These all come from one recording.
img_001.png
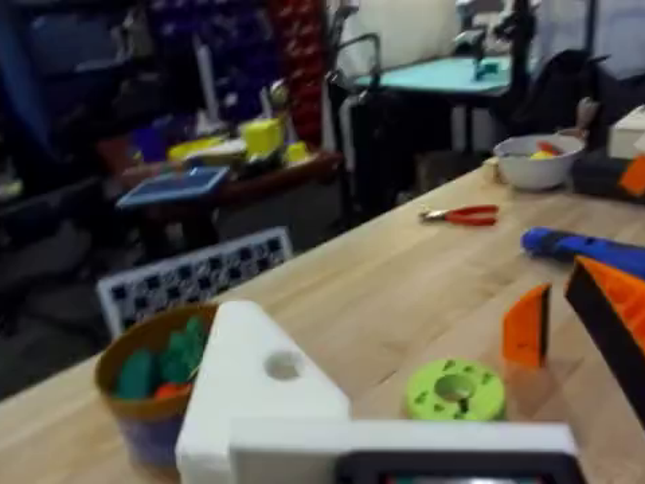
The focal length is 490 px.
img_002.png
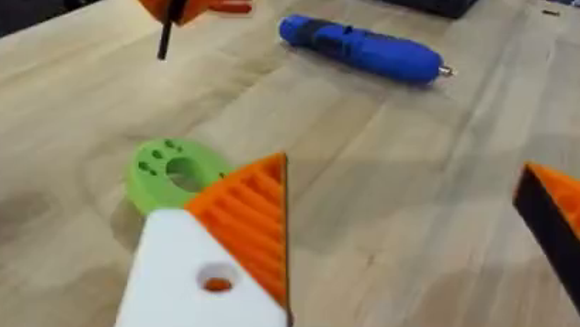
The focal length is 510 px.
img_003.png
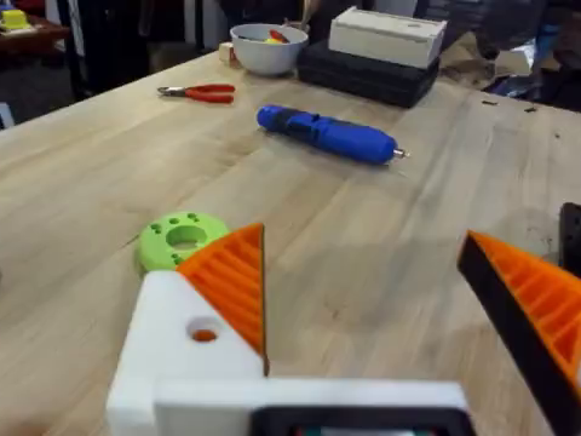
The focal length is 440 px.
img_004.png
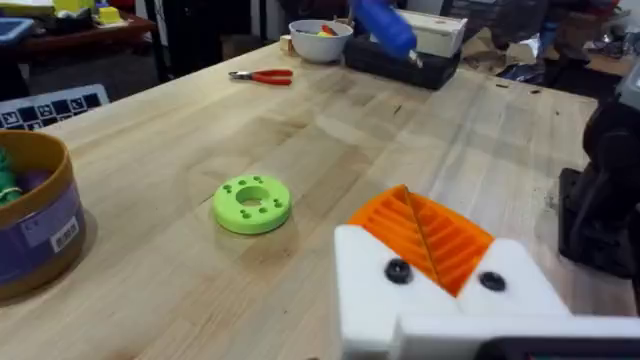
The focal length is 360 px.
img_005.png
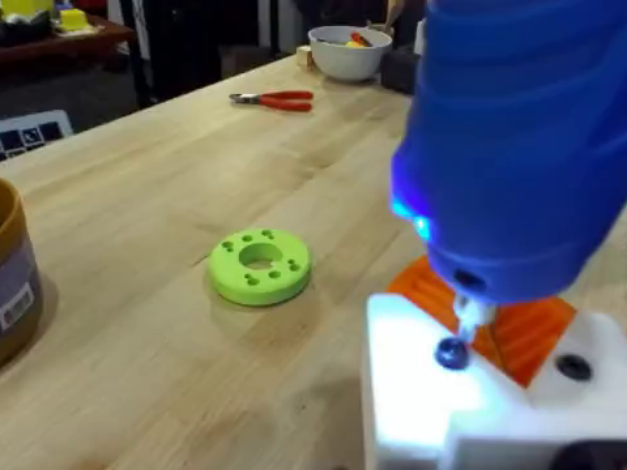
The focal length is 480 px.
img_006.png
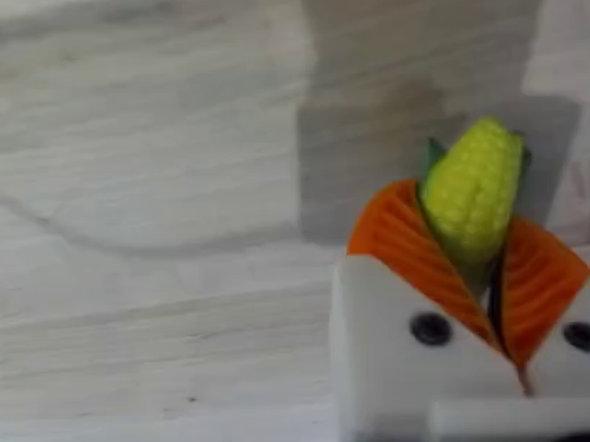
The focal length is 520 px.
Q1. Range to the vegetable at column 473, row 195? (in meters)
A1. ~0.17m.

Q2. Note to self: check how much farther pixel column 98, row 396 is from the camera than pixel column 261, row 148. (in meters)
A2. ~0.08m.

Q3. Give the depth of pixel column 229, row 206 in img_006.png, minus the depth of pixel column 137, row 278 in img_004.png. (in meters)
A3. -0.11m.

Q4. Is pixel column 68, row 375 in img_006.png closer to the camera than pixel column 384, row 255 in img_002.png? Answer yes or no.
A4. Yes.

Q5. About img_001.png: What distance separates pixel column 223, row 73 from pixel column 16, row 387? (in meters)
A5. ~2.46m.

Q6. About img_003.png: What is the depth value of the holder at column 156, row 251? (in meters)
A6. ~0.40m.

